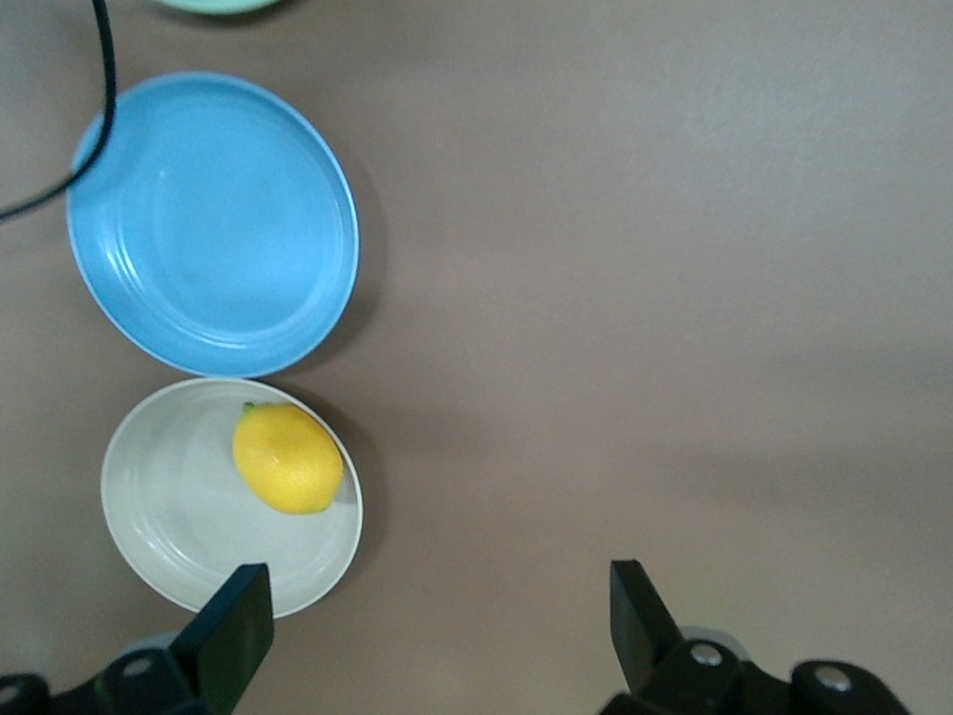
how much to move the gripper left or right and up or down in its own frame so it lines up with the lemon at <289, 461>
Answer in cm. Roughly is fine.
left by 11, then down by 3
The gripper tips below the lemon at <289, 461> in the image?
yes
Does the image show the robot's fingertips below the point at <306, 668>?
no
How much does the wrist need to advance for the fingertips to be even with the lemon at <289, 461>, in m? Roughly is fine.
0.21
